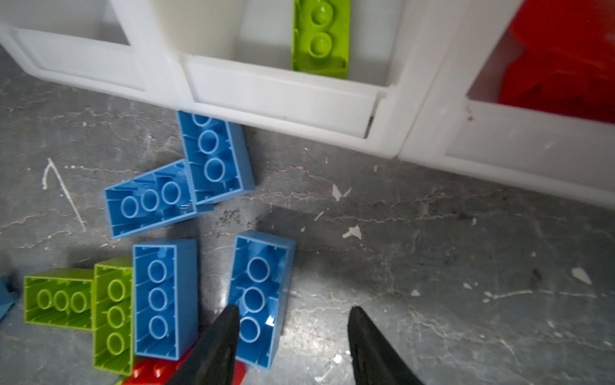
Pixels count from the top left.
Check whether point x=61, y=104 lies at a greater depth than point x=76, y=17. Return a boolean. True
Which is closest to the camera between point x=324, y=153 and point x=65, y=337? point x=324, y=153
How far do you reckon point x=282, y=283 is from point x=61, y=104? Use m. 0.232
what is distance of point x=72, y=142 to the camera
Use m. 0.178
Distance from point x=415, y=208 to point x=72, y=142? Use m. 0.263
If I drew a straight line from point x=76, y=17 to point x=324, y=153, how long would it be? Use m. 0.203
